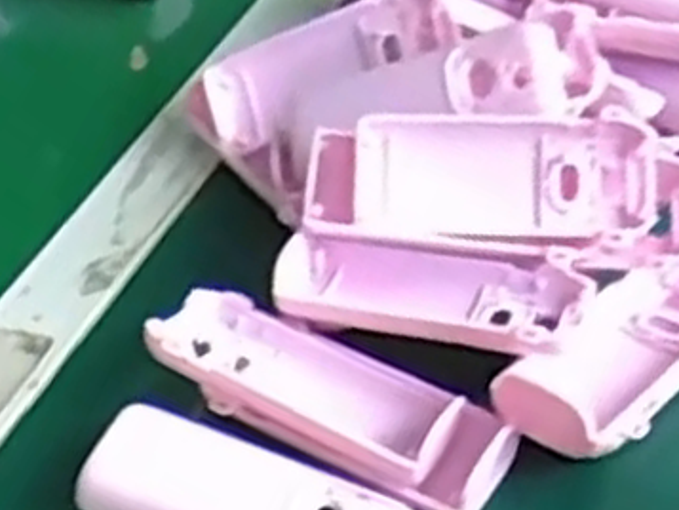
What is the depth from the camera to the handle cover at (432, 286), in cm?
46.5
